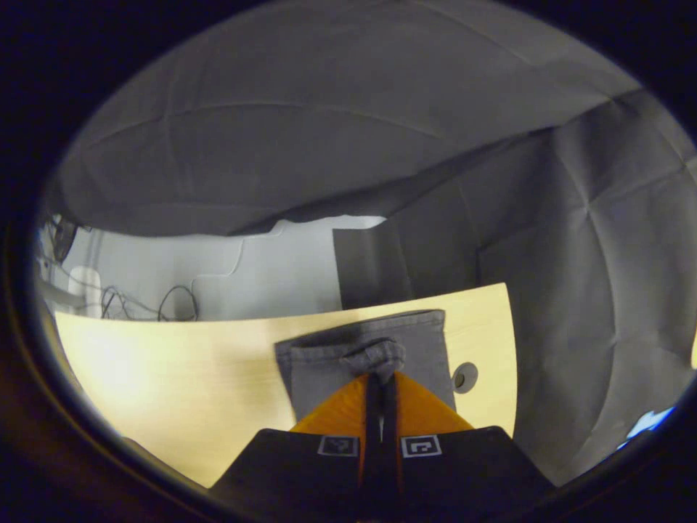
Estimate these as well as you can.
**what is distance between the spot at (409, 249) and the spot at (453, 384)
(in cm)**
86.2 cm

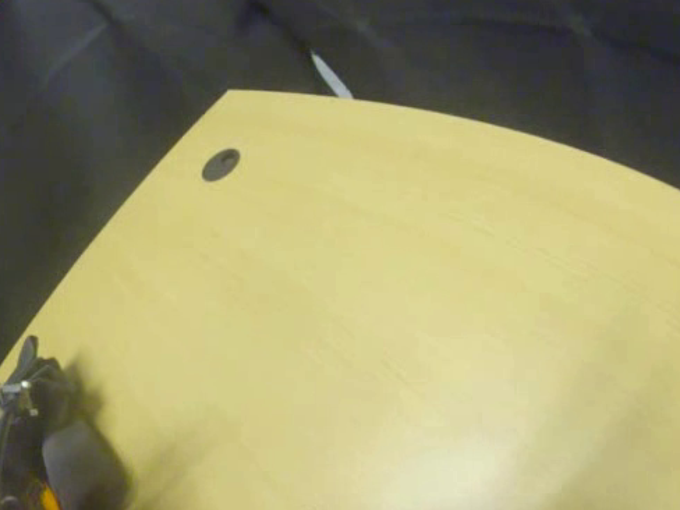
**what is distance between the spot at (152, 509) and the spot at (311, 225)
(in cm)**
29.7 cm

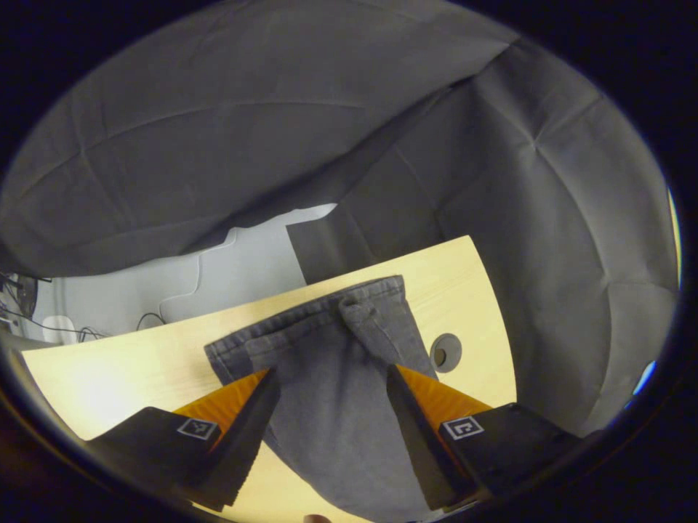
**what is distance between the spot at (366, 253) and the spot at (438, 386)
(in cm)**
102.6 cm

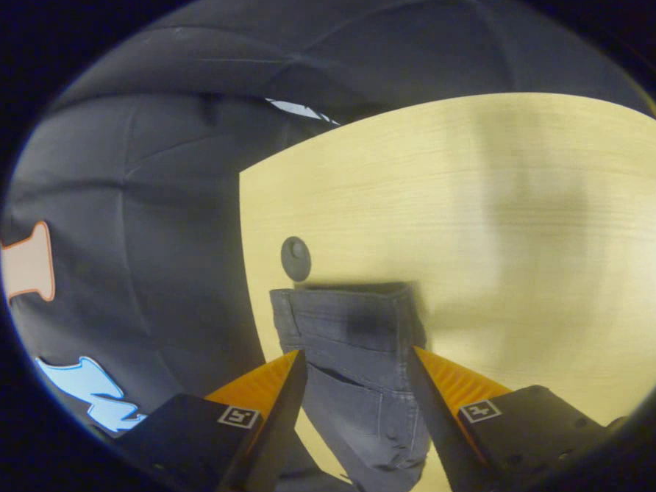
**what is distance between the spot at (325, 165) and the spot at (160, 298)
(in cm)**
40.3 cm

